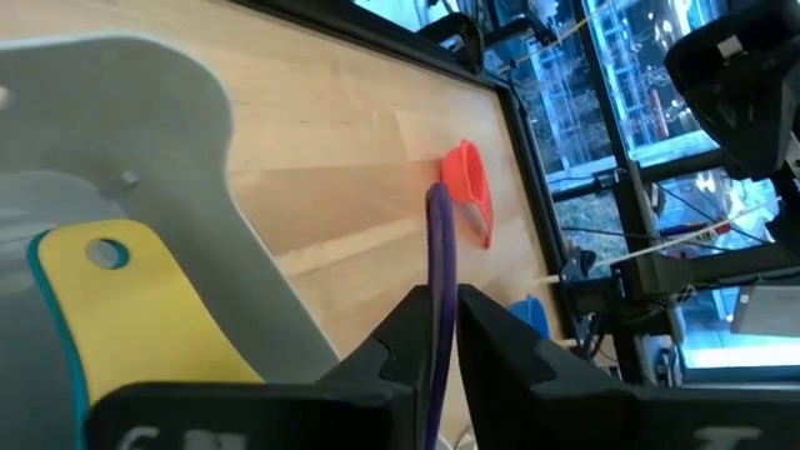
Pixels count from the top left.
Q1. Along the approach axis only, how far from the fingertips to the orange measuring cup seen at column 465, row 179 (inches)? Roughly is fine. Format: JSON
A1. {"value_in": 11}

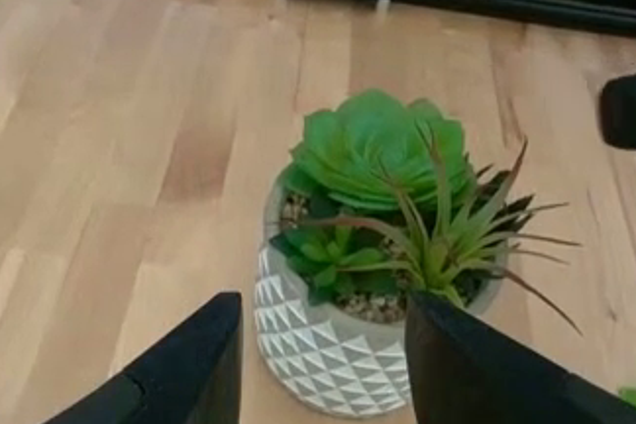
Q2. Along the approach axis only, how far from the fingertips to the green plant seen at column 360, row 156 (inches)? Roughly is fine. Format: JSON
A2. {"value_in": 9}

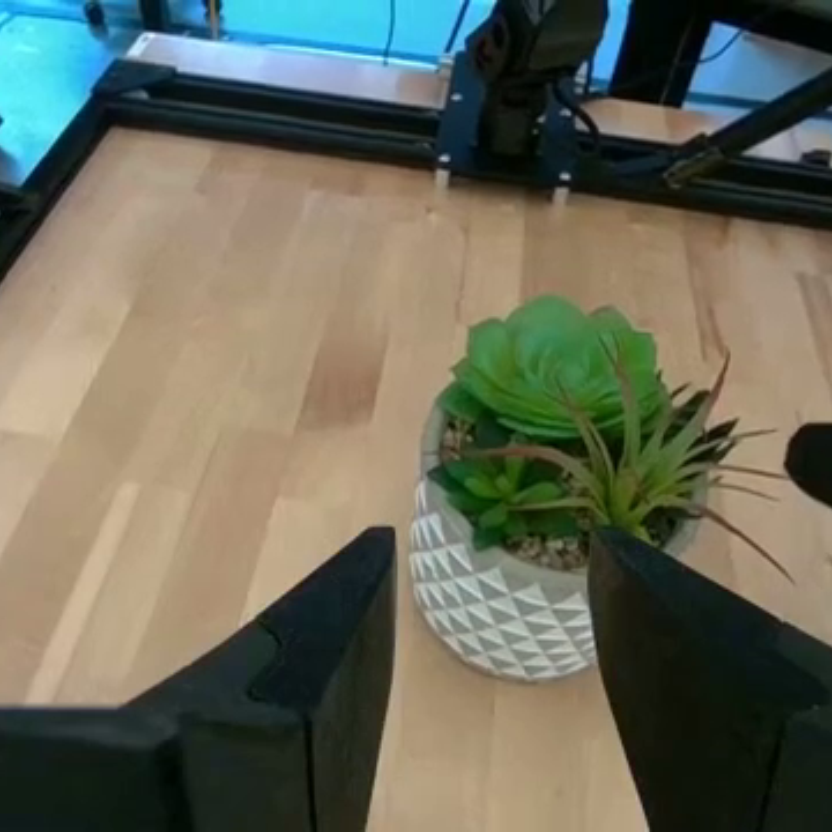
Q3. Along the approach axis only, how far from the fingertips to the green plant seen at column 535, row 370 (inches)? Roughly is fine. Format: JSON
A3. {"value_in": 9}

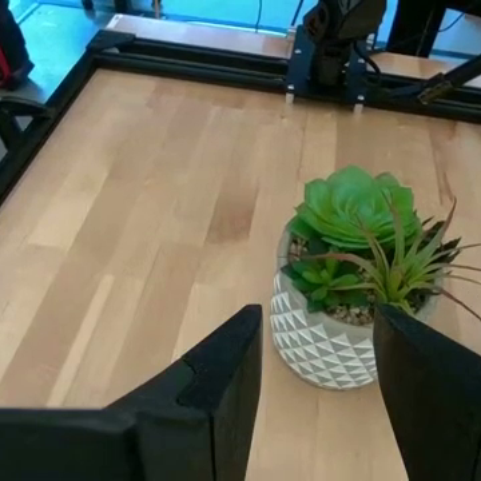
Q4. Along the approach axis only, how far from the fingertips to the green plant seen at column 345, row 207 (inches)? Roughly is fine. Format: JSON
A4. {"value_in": 9}

